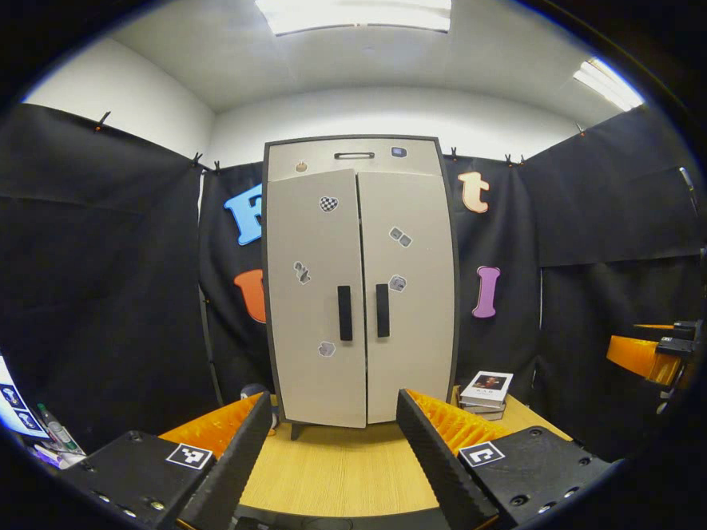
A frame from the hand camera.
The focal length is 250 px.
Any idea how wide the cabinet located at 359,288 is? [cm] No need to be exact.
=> 47 cm
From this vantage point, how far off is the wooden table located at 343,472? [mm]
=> 508 mm
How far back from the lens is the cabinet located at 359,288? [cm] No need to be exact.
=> 54 cm
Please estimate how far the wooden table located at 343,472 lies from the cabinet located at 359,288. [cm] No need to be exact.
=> 57 cm
